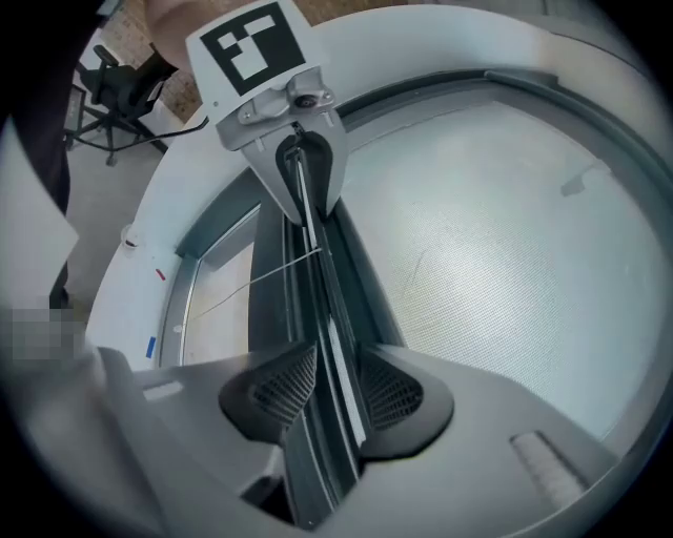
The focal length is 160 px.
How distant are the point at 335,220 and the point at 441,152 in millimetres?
308

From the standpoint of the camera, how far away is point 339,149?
0.464ft

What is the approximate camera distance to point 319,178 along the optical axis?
0.162m

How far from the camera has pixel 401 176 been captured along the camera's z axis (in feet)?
0.897

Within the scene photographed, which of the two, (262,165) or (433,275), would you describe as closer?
(262,165)

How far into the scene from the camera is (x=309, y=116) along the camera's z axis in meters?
0.114

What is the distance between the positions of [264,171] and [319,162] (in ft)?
0.206

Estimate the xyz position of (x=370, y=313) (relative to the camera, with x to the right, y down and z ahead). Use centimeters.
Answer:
(2.3, 3.7, 11.1)

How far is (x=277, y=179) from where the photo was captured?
0.134 metres

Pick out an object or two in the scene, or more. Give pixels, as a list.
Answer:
- bar (315, 305)

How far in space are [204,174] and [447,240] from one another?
0.689 meters

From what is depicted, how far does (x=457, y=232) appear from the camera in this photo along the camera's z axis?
0.187 metres

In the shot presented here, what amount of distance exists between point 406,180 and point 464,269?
7.53 inches

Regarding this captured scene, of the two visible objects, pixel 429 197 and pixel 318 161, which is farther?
pixel 429 197

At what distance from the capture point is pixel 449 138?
10.52 inches

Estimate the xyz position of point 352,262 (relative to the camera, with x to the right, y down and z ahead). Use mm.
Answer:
(11, -1, 127)

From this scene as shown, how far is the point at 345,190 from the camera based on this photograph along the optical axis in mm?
318

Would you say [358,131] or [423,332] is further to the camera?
[358,131]
